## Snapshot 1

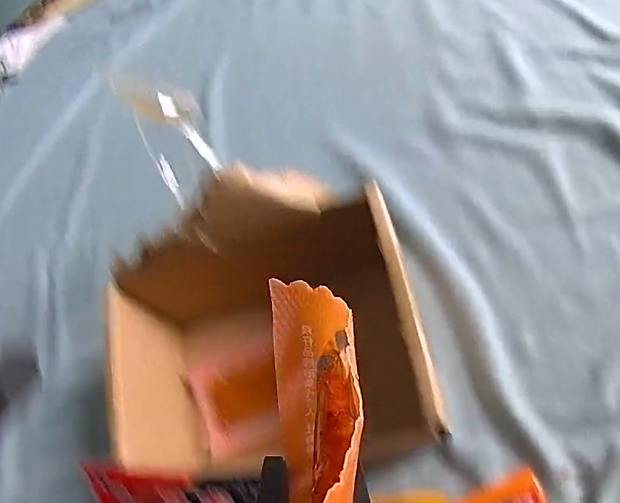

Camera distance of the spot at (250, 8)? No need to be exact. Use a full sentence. Looking through the camera, the spot at (250, 8) is about 0.71 m away.
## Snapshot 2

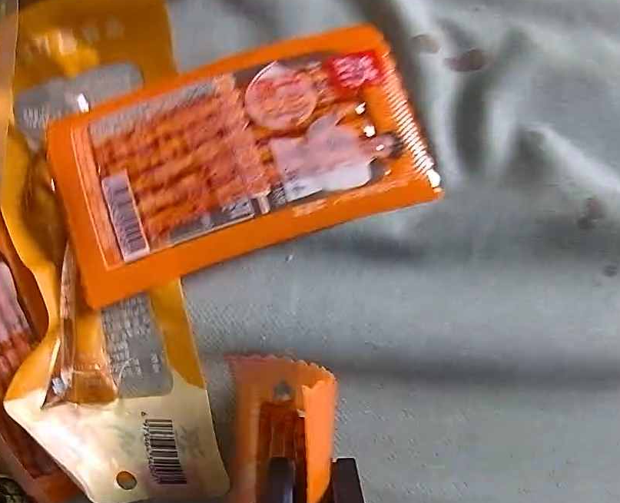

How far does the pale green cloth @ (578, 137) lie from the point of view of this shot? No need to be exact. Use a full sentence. The pale green cloth @ (578, 137) is at a depth of 0.15 m.
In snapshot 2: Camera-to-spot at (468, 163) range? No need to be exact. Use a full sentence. The spot at (468, 163) sits 0.15 m from the camera.
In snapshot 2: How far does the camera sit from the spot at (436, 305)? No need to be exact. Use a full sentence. The camera's distance to the spot at (436, 305) comes out to 0.15 m.
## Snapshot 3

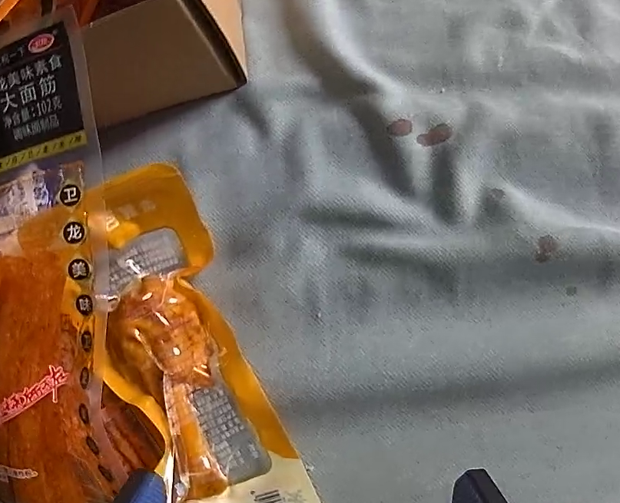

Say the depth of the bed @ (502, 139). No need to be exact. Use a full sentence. The bed @ (502, 139) sits 0.17 m from the camera.
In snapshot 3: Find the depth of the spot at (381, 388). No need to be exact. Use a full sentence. The camera sees the spot at (381, 388) at a depth of 0.16 m.
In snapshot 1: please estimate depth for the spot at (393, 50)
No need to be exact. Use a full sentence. The camera's distance to the spot at (393, 50) comes out to 0.52 m.
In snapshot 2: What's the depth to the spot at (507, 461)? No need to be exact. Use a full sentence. The range from the camera to the spot at (507, 461) is 0.15 m.
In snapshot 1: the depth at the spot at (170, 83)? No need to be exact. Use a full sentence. The spot at (170, 83) has a depth from the camera of 0.66 m.
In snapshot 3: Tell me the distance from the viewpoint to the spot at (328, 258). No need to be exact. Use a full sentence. From the lens, the spot at (328, 258) is about 0.17 m away.
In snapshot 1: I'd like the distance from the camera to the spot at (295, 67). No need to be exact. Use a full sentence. The image puts the spot at (295, 67) at a depth of 0.56 m.
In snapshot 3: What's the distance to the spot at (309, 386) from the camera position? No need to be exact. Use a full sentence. The image puts the spot at (309, 386) at a depth of 0.16 m.
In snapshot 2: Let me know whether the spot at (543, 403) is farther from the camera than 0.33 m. no
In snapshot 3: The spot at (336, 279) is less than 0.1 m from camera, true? no
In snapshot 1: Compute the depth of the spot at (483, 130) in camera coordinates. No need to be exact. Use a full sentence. Measured from the camera, the spot at (483, 130) is 0.41 m away.
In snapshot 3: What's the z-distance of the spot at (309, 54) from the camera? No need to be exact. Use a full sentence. From the look of it, the spot at (309, 54) is 0.19 m from the camera.
